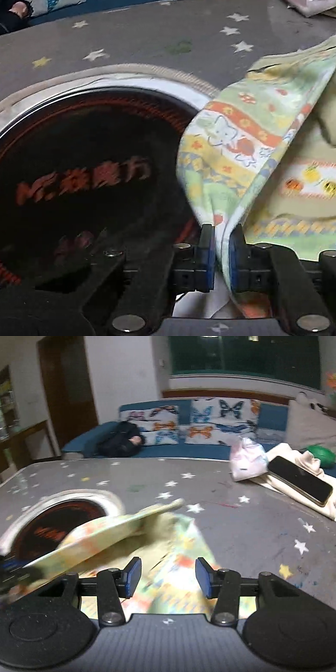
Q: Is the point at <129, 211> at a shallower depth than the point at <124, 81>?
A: yes
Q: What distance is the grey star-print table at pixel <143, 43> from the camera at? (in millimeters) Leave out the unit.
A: 376
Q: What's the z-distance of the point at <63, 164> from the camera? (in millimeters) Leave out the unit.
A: 260
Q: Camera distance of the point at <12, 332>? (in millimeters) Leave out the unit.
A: 55
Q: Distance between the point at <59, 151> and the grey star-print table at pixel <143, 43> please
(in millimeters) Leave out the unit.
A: 186
